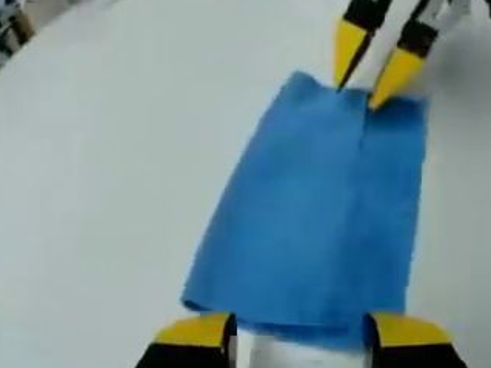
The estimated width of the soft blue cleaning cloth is 112 mm.
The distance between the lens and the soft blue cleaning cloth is 166 mm.
